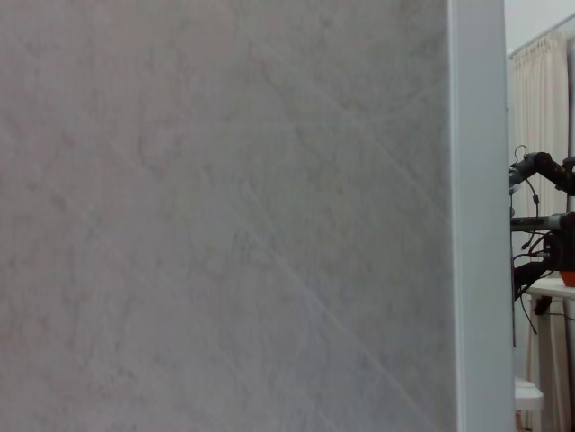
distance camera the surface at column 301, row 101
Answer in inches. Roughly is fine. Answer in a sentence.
The depth of the surface at column 301, row 101 is 21 inches.

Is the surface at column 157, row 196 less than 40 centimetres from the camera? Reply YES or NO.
NO

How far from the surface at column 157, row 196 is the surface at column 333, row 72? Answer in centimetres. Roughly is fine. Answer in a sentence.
As the crow flies, the surface at column 333, row 72 to the surface at column 157, row 196 is 21 centimetres.

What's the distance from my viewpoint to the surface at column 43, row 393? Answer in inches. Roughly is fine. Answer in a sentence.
The distance from the camera to the surface at column 43, row 393 is 20 inches.

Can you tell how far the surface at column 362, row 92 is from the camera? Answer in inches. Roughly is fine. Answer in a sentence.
Measured from the camera, the surface at column 362, row 92 is 21 inches away.

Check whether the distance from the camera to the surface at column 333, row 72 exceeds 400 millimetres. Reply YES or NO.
YES

